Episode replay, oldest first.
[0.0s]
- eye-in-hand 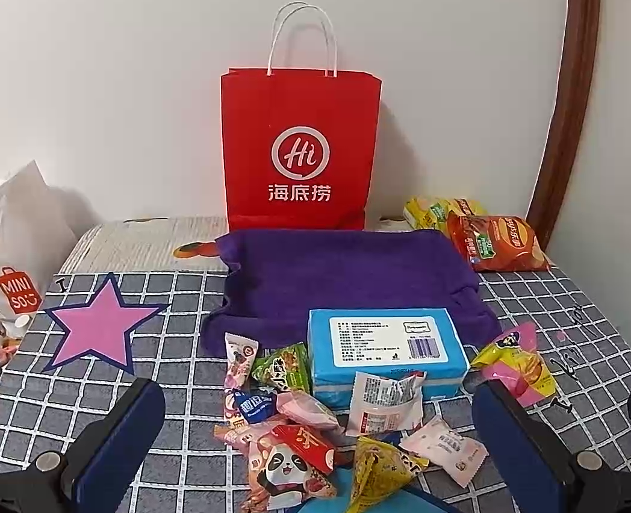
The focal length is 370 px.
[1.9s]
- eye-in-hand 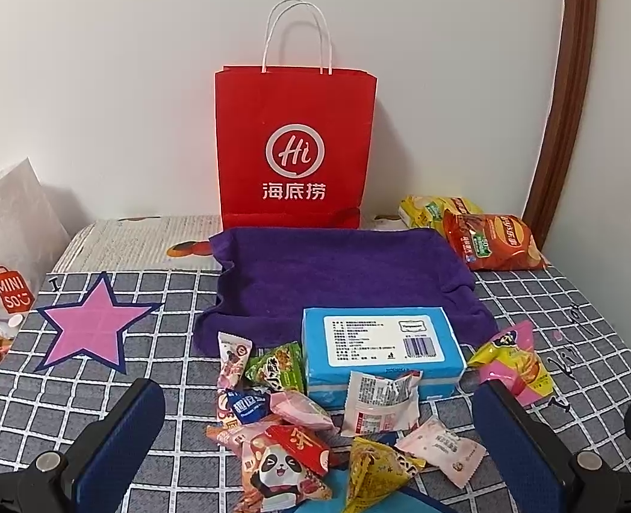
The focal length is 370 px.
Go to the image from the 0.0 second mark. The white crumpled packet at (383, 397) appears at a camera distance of 317 mm.
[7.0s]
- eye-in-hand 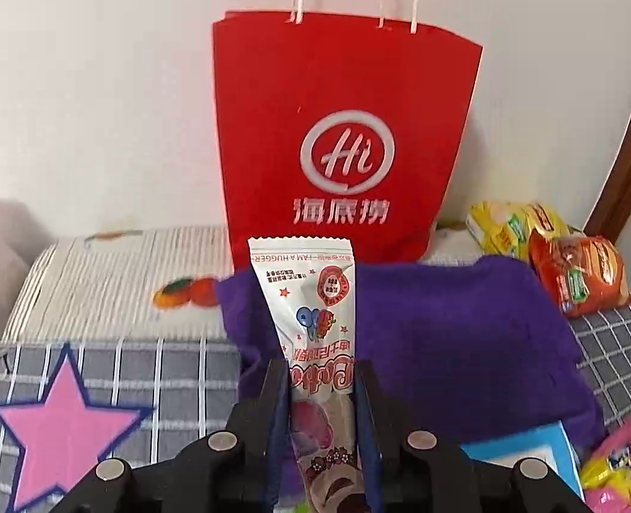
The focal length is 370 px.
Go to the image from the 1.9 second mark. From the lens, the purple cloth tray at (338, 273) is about 539 mm away.
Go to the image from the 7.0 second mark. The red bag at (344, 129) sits 305 mm from the camera.
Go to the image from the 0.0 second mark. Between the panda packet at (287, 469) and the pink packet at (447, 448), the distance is 154 mm.
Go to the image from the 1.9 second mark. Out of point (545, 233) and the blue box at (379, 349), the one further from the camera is point (545, 233).
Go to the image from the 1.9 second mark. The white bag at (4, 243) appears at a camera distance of 464 mm.
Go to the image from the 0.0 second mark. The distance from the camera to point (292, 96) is 483 mm.
